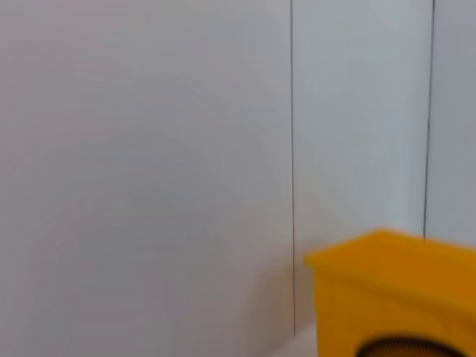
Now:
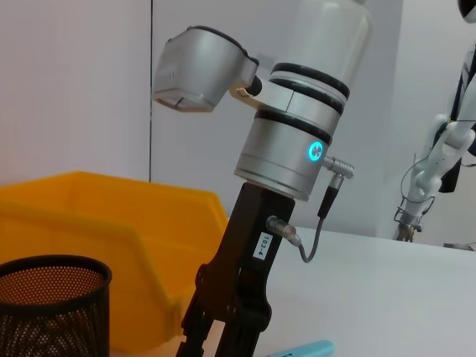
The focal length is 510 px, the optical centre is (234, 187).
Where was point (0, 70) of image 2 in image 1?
[315, 142]
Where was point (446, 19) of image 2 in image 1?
out of view
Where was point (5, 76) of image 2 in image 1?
[319, 145]
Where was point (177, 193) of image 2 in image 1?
out of view
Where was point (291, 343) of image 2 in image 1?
out of view
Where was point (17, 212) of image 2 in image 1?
[348, 278]
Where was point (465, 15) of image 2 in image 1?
out of view
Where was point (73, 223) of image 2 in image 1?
[407, 297]
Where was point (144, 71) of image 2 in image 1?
[422, 119]
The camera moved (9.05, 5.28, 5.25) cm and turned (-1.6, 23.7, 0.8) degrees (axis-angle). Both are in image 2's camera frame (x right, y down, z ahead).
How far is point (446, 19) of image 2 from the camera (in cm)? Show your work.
In image 1: out of view, so can't triangulate
Estimated depth ≈ 211.4 cm
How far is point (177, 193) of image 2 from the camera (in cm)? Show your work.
In image 1: out of view, so can't triangulate
Estimated depth ≈ 52.6 cm
